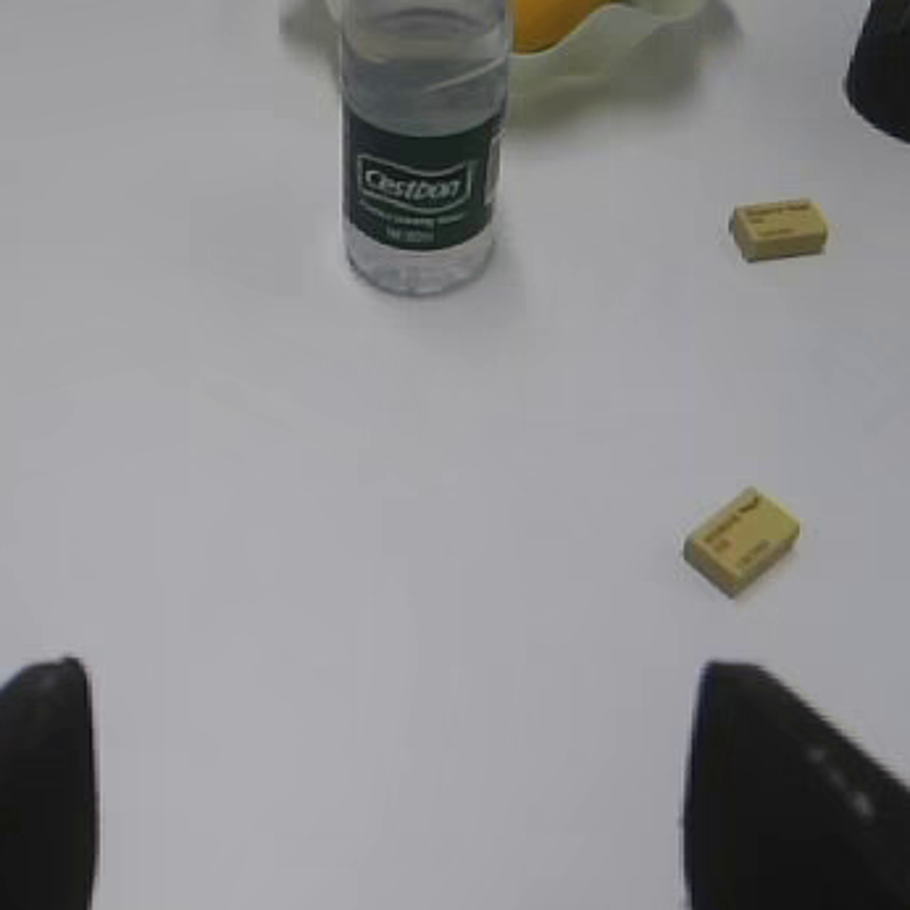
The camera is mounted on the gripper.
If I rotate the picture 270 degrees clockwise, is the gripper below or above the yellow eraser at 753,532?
below
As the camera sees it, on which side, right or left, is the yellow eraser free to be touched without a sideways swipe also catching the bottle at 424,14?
right
